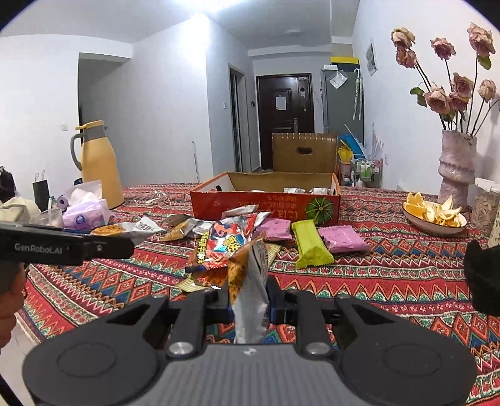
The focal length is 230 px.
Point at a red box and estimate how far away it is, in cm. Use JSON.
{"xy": [224, 198], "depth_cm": 49.6}
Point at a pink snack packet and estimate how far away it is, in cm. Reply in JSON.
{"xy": [341, 239], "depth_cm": 36.9}
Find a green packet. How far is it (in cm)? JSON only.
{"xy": [313, 253], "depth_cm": 33.6}
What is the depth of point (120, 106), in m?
2.996
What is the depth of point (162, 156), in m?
3.148
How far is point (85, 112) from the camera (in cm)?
324.3
